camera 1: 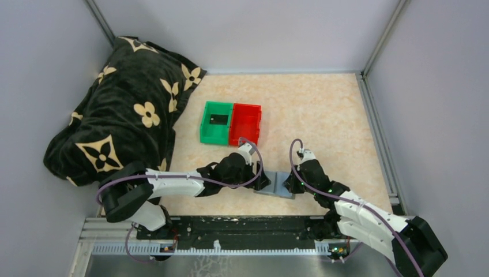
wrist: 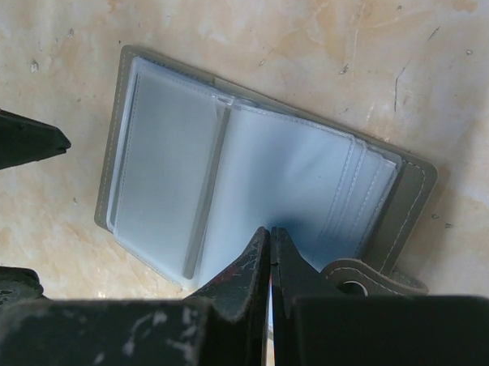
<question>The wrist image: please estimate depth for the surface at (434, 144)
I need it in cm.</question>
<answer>11.6 cm.</answer>
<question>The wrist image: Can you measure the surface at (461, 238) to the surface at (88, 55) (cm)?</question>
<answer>21.0 cm.</answer>
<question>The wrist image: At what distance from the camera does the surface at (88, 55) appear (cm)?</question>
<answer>20.9 cm.</answer>
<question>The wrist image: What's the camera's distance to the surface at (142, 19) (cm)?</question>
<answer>18.2 cm.</answer>
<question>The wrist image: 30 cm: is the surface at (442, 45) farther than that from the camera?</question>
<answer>No.</answer>
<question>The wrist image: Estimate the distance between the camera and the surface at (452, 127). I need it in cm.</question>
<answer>11.3 cm.</answer>
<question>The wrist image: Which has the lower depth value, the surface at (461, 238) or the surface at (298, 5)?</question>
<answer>The surface at (461, 238).</answer>
